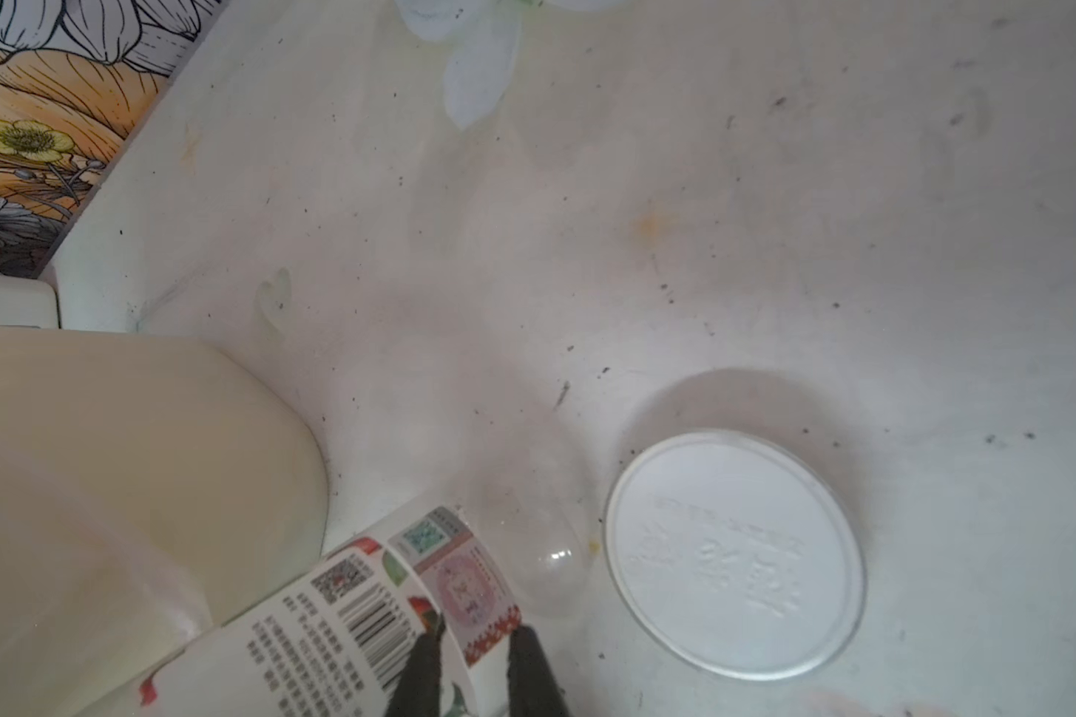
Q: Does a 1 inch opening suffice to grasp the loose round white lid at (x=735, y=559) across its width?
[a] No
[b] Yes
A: [a] No
